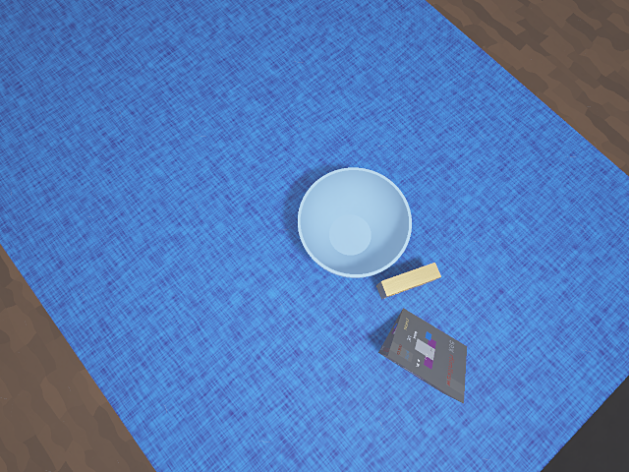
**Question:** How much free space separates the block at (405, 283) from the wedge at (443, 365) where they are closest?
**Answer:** 0.8 in.

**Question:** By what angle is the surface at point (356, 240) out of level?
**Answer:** 0°.

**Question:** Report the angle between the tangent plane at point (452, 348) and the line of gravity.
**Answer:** 43°.

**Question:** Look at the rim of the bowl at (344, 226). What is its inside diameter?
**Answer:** 5.5 in.

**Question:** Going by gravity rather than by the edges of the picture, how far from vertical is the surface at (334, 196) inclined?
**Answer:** 34°.

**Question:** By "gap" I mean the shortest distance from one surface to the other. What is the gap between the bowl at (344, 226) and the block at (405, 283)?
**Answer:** 0.6 in.

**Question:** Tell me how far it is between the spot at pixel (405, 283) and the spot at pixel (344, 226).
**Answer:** 4.9 in.

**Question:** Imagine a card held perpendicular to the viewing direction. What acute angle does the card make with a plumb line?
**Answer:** 76°.

